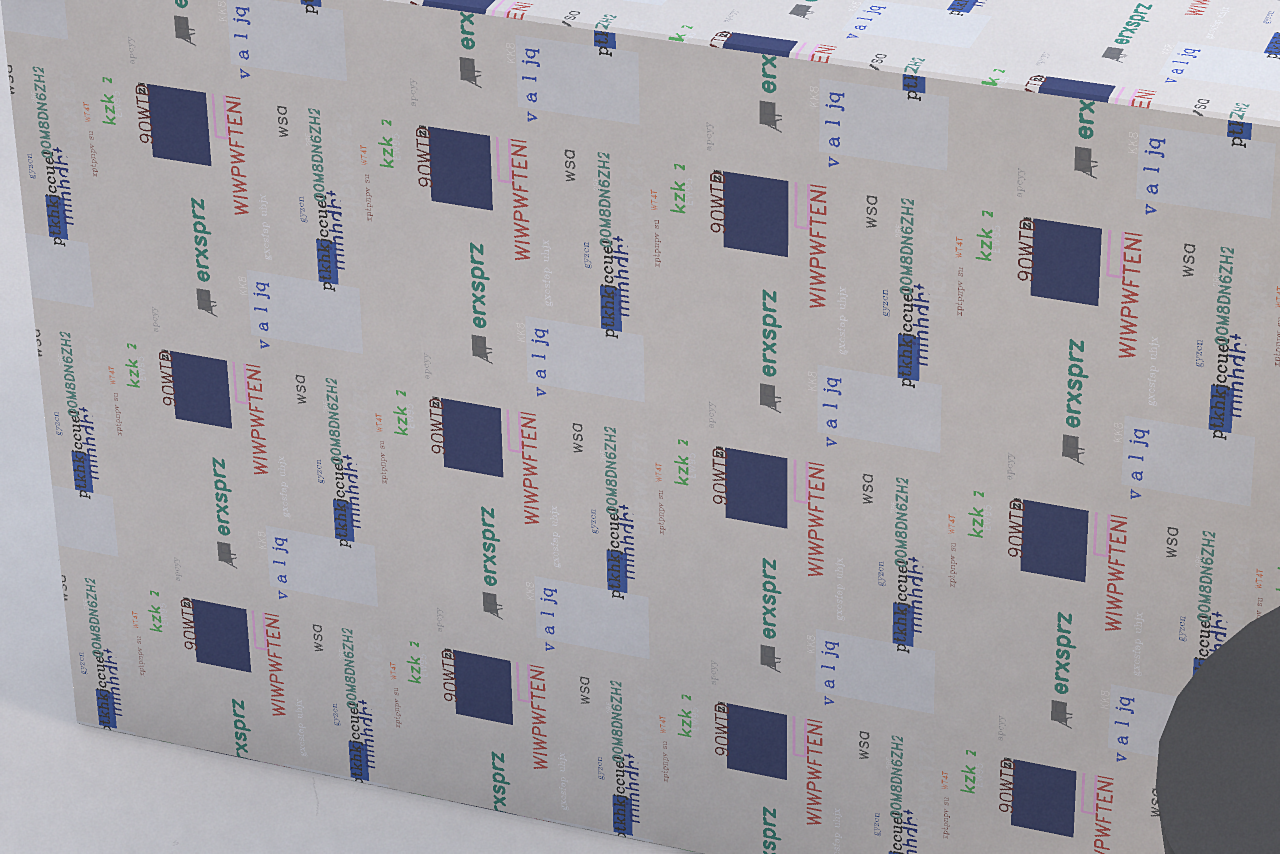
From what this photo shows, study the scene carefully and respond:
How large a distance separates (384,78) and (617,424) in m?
0.082

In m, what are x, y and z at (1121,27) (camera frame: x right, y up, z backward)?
(0.088, 0.073, -0.736)

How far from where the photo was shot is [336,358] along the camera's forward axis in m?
0.799

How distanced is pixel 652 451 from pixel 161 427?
0.109 m

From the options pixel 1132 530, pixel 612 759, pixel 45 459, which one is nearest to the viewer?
pixel 1132 530

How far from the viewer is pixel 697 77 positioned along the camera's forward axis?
0.738 m

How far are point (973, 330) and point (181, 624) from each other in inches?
7.84

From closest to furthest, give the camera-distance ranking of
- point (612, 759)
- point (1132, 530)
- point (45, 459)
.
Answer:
point (1132, 530) → point (612, 759) → point (45, 459)

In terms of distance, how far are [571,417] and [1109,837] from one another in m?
0.134

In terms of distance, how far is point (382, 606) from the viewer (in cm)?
82.6

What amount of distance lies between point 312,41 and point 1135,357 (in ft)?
0.550

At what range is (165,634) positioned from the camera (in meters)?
0.850

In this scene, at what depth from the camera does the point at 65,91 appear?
0.791m

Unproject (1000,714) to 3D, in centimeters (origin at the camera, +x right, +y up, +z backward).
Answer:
(7.0, -5.6, -78.3)

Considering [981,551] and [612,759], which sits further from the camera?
[612,759]

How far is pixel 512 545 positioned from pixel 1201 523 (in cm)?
14.3

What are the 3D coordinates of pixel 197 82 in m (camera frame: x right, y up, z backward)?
(-0.086, 0.067, -0.778)

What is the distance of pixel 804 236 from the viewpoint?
0.746 meters

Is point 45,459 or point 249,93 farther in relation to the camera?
point 45,459

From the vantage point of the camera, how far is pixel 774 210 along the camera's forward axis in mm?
746

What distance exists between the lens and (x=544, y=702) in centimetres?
82.3

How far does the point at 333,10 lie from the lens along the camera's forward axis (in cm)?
75.9
